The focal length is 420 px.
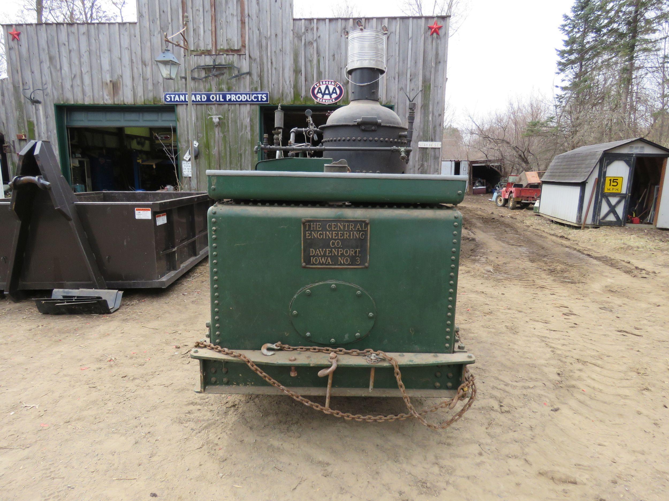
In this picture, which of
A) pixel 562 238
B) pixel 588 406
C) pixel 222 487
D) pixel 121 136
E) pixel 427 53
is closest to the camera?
pixel 222 487

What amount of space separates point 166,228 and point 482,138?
2623 centimetres

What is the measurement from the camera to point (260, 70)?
962 cm

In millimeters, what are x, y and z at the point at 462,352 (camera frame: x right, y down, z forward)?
(827, 663, 2715)

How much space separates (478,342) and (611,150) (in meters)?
11.0

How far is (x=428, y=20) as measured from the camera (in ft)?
30.5

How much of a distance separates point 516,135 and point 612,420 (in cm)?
2912

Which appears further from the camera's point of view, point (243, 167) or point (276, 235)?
point (243, 167)

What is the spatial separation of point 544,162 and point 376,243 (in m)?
27.1

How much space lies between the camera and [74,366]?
12.1 feet

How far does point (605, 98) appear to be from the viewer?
22953mm

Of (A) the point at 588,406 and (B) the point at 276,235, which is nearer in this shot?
(B) the point at 276,235

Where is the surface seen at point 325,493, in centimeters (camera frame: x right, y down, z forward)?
(-5, 132, 227)

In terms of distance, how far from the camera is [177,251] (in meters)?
6.28

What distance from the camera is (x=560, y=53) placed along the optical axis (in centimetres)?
2680

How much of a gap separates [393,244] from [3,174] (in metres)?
14.8

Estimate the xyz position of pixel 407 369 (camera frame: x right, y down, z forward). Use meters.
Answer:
(0.46, 0.75, 2.63)

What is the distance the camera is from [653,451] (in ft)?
8.89

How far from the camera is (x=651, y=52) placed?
21219 millimetres

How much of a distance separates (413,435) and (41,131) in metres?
11.2

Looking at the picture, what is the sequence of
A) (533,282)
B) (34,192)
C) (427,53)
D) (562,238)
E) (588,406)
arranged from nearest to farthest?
(588,406), (34,192), (533,282), (427,53), (562,238)

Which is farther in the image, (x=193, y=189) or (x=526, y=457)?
(x=193, y=189)

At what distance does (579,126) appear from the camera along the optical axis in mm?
23078
